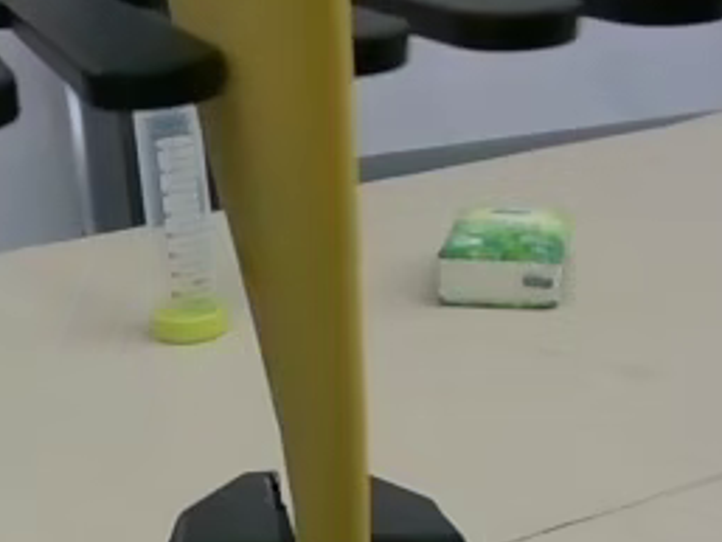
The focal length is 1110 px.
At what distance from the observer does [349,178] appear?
0.189 feet

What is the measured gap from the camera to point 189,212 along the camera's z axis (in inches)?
19.04

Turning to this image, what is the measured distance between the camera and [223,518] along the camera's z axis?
78mm

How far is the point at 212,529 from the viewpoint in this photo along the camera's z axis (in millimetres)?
76

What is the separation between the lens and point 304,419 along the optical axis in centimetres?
5.9

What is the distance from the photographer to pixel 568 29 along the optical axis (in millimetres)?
68

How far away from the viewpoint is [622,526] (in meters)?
0.33
